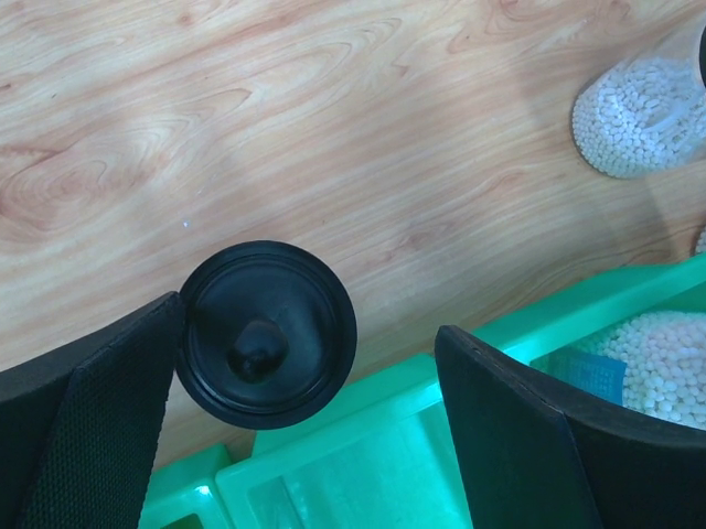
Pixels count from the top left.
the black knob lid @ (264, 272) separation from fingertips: 0.022 m
